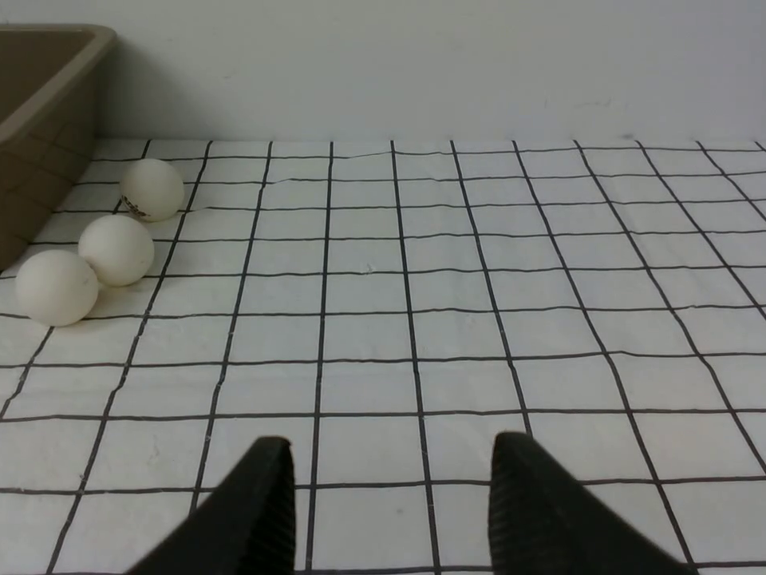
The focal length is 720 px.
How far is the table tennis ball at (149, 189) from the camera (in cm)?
45.7
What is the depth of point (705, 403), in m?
0.35
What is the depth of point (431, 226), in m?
0.49
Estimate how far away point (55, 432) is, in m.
0.33
